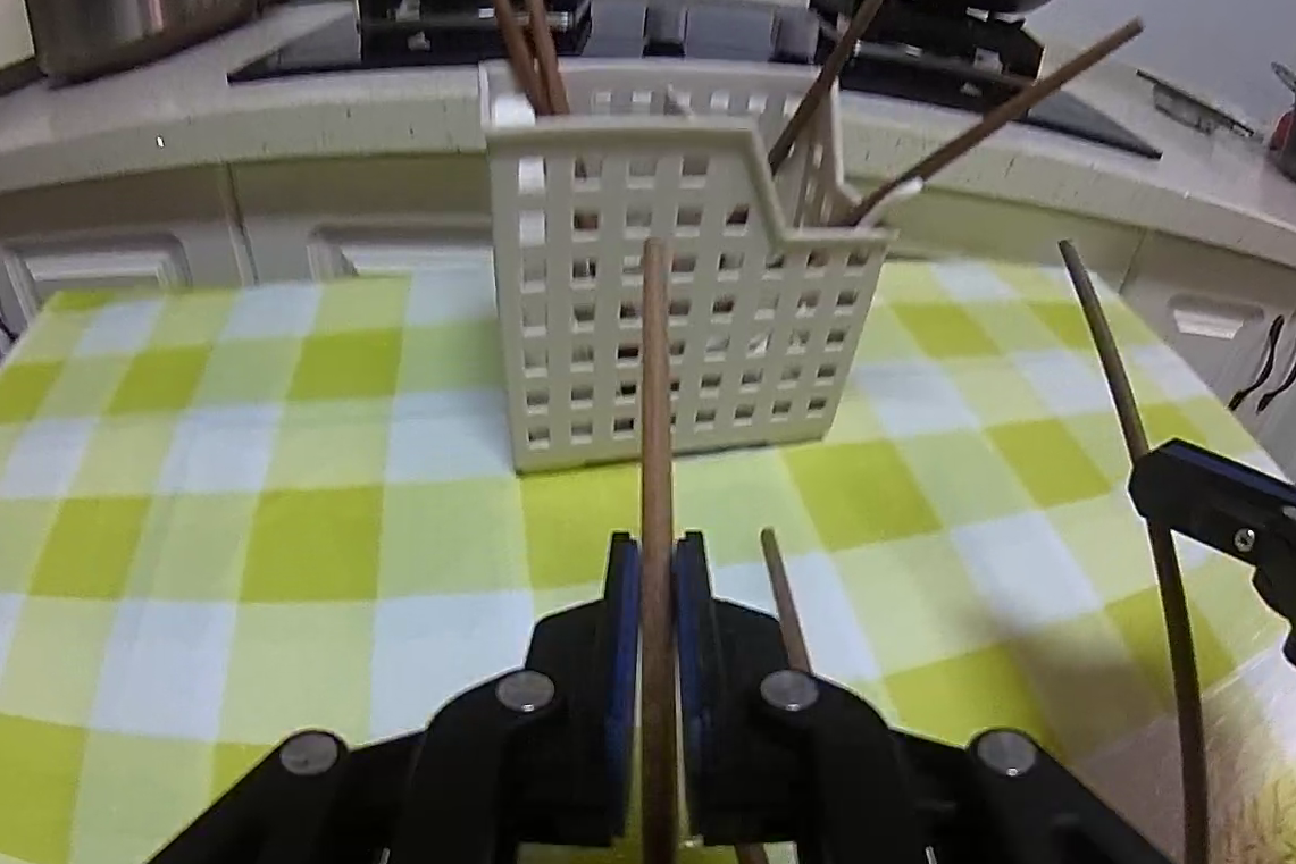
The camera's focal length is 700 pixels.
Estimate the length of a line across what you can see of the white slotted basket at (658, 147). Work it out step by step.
Actual size ≈ 16.2 cm
Edge pixels: (680, 63), (707, 449)
Apparent size = √((707 − 680)² + (449 − 63)²) = 387 px
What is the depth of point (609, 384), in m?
0.260
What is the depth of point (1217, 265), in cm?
49.4
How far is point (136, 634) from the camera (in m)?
0.197
